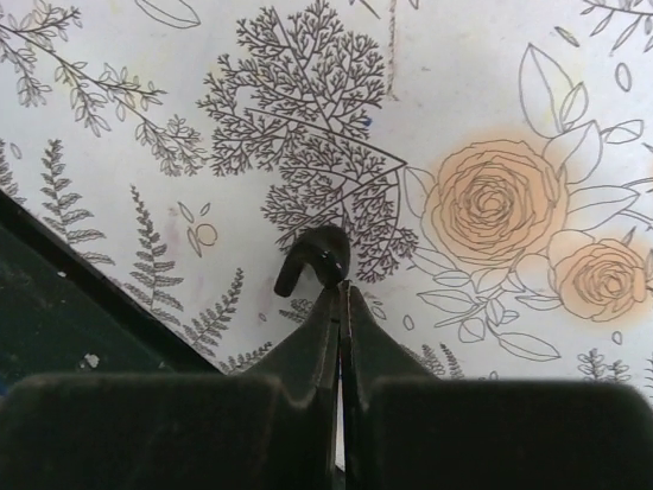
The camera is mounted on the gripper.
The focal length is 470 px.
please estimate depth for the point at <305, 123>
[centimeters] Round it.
about 14 cm
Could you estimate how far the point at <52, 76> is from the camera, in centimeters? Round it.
about 14 cm
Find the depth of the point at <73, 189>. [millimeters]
about 156 mm
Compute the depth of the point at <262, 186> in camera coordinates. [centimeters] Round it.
about 15 cm
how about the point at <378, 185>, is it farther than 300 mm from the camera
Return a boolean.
false
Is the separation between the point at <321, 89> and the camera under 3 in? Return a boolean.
false
